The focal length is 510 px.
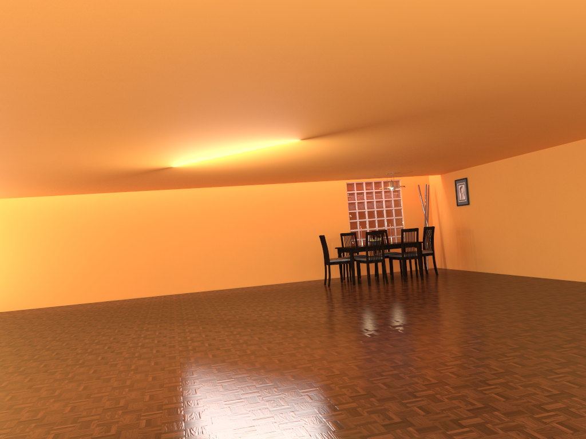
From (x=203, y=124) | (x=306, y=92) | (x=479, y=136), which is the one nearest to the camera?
(x=306, y=92)

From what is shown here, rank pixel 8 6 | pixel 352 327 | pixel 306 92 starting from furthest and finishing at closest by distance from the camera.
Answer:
pixel 352 327, pixel 306 92, pixel 8 6

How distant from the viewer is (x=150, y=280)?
8392 millimetres

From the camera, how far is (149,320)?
577 cm

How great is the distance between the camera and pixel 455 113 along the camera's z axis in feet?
13.1

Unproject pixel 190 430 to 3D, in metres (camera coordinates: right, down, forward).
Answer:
(-0.48, 0.98, 2.35)

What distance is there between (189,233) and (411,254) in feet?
12.0

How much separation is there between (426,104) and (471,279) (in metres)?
4.34

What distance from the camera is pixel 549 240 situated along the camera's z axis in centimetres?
671

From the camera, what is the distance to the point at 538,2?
2.01 m

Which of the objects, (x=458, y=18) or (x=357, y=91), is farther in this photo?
(x=357, y=91)

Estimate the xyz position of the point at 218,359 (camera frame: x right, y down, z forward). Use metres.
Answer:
(-0.54, 1.02, 3.69)

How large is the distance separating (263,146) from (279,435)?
3.10 meters

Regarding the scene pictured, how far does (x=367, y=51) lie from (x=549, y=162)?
5136mm

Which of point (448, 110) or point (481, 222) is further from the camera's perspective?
point (481, 222)

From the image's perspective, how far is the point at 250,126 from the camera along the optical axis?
3878mm

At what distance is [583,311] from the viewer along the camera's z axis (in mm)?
4399

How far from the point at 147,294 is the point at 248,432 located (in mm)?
6495

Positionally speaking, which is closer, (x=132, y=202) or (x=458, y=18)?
(x=458, y=18)

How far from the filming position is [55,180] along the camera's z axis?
6070mm

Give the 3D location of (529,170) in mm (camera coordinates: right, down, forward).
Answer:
(3251, -672, 6973)

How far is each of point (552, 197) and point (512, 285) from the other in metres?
1.29

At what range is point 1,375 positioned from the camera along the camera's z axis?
3715 mm
